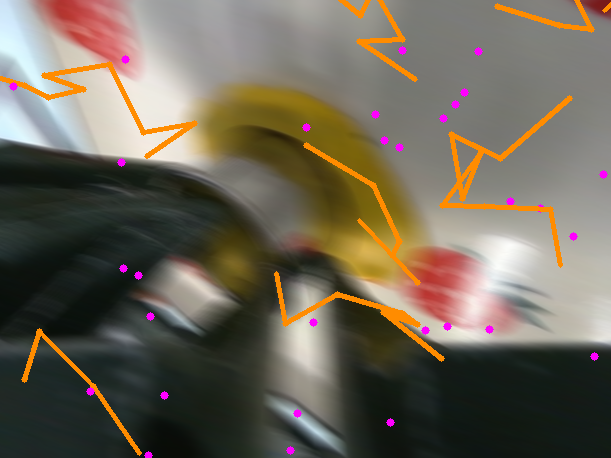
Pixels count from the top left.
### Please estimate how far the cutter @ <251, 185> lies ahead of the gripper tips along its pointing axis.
1 centimeter

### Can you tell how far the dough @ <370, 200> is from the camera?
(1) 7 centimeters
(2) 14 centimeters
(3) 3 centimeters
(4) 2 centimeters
2

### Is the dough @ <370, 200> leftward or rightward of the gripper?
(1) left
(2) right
2

